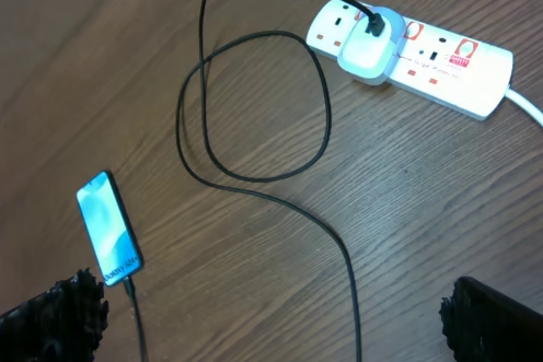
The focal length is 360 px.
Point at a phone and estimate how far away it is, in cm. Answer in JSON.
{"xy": [119, 257], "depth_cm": 49.9}
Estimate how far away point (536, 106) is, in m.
0.324
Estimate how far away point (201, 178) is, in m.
0.464
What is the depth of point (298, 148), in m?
0.415
